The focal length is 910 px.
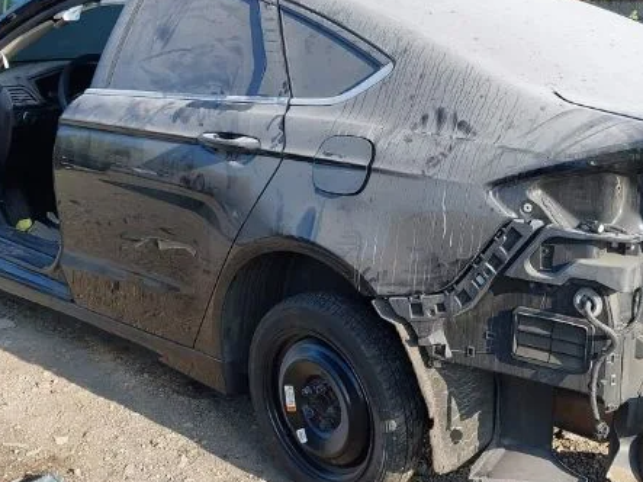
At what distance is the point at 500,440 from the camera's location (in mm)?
2646

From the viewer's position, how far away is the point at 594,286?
2210 mm

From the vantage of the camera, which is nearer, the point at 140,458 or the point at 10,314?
the point at 140,458

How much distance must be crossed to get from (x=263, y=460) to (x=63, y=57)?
10.1 feet

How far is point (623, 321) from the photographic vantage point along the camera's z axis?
7.30 ft

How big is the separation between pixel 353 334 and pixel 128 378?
5.62 ft

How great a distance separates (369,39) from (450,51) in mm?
280

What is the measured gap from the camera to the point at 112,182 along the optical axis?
11.8 feet

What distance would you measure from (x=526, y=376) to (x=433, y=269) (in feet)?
1.26

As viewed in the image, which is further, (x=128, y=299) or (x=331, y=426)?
(x=128, y=299)

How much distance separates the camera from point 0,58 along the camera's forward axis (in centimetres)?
479

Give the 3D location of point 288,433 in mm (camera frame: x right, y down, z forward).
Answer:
(-113, 668, 3188)

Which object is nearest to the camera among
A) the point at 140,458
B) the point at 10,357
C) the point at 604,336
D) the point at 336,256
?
the point at 604,336

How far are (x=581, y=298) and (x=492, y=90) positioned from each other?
2.14 feet

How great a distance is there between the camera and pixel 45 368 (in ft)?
14.0

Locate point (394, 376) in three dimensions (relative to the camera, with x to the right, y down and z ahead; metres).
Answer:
(0.22, 0.40, 2.69)

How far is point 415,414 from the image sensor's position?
107 inches

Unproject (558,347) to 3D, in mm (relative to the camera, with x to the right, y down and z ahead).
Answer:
(609, 275, 2299)

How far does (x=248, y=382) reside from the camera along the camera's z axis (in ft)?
10.9

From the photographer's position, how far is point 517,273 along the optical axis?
2.32m

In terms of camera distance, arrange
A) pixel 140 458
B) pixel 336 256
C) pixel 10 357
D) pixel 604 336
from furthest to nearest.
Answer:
pixel 10 357, pixel 140 458, pixel 336 256, pixel 604 336

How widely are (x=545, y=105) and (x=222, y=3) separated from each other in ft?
4.58

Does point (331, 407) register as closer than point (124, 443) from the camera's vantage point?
Yes
